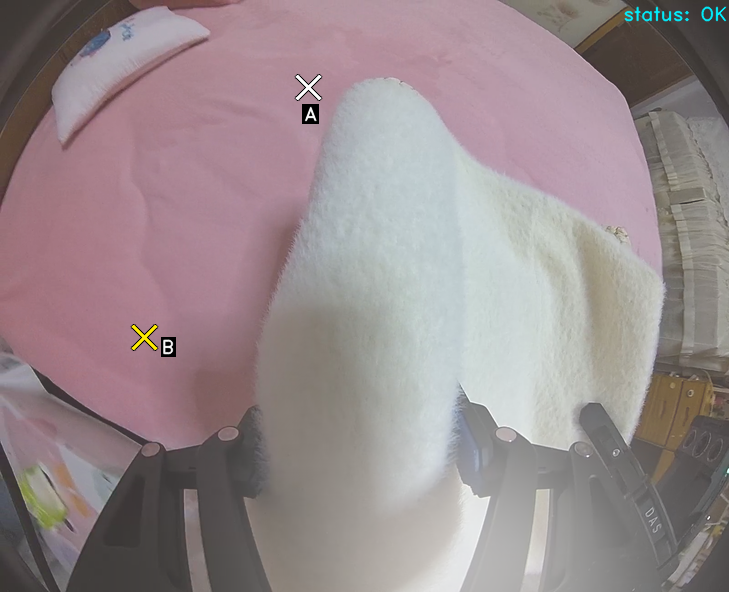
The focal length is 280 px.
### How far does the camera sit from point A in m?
about 0.413 m

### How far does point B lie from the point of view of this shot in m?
about 0.314 m

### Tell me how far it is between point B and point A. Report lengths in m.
about 0.524 m

